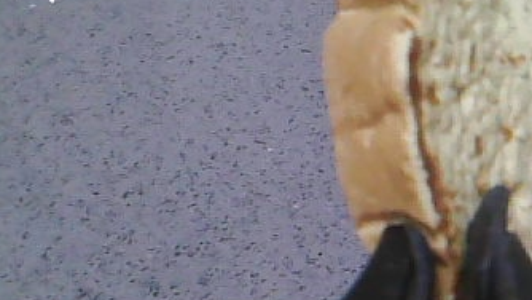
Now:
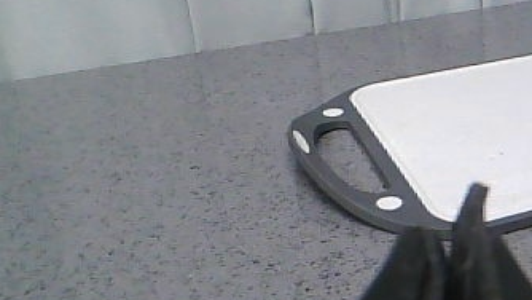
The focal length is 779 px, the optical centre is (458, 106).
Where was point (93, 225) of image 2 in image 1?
[195, 114]
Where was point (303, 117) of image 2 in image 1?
hidden
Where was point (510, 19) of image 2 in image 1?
out of view
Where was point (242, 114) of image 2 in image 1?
out of view
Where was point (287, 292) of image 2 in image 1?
hidden
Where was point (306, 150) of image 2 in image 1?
hidden
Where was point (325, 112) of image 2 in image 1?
out of view
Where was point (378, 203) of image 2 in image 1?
hidden
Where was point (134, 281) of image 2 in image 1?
[236, 202]
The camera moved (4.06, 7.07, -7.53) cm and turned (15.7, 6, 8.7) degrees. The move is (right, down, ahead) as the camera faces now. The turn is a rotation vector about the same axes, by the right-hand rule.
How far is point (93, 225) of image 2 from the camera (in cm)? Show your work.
Match in image 1: (195, 114)
Lens distortion: small
Without the rotation = (195, 114) rotated by (-15.7, -6, -8.7) degrees = (106, 389)
Shift in y = 389 - 225 = 164 px
Pixels from centre = 389 - 106 = 283 px
Depth = (focal length * move down - pixels from centre * move ahead) / shift = (779 * 7.07 - 283 * (-7.53)) / 164 = (5507.53 - (-2130.99)) / 164 = 7638.52 / 164 = 46.6 cm
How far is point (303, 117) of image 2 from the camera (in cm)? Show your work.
Match in image 1: hidden, so can't triangulate
Estimated depth ≈ 56.8 cm
